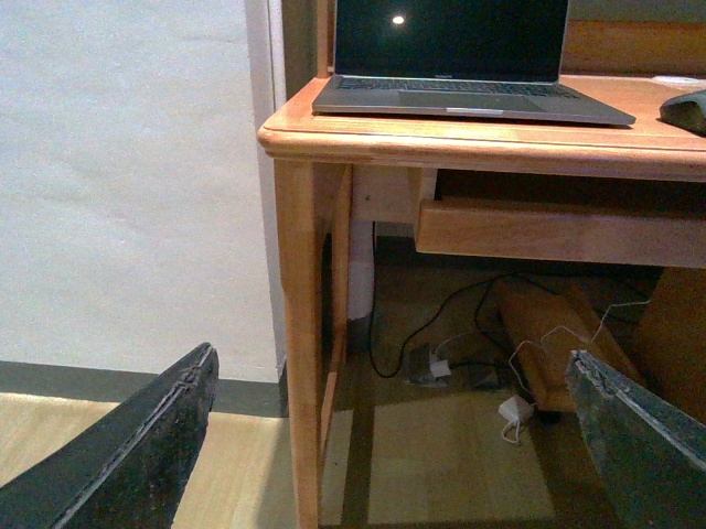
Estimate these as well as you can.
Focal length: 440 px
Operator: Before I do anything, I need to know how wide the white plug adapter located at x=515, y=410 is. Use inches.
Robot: approximately 2.3 in
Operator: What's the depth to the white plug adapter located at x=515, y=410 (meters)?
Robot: approximately 1.009 m
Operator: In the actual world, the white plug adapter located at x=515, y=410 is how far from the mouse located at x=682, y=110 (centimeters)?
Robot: approximately 75.8 cm
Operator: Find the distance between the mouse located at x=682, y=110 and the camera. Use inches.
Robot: approximately 16.6 in
